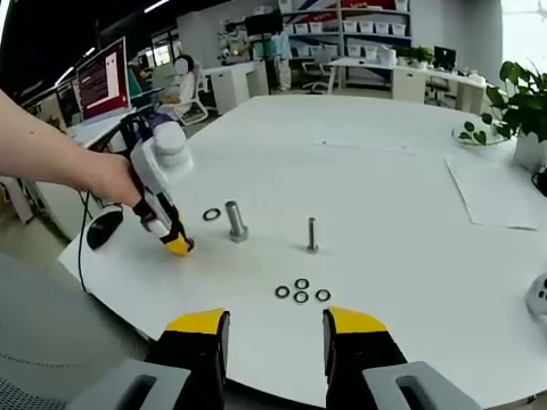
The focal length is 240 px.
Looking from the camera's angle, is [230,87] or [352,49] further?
[352,49]

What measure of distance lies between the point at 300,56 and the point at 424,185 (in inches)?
222.86

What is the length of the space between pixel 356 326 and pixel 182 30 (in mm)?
7245

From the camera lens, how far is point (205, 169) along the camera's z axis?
23.93 inches

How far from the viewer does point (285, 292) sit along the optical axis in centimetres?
30.0

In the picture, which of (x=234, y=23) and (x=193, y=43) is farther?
(x=193, y=43)

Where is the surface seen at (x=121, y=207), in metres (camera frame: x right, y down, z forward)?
(-0.382, 0.007, 0.521)

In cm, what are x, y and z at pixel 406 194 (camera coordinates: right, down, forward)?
(26.1, -2.1, 42.3)

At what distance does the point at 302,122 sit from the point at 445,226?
58.7cm

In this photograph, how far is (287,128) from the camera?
2.516 ft

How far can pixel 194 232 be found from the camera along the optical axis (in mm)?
415

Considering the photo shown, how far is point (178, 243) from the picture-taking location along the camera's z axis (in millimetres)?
339

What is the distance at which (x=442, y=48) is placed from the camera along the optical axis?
232.1 cm

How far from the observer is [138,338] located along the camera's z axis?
257 mm

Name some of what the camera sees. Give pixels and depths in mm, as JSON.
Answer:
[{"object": "stud", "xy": [236, 221], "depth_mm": 366}]

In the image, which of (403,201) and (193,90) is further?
(193,90)

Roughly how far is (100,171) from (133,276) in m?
0.199

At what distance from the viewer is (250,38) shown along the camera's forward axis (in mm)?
3948
